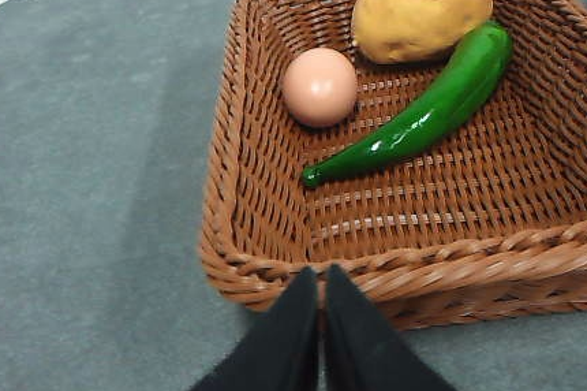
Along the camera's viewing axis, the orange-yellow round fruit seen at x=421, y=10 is 37.0 cm out.
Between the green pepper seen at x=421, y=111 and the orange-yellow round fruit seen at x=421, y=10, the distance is 8.0 cm.
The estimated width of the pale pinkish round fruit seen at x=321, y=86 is 4.2 cm.
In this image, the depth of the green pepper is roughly 32.0 cm.
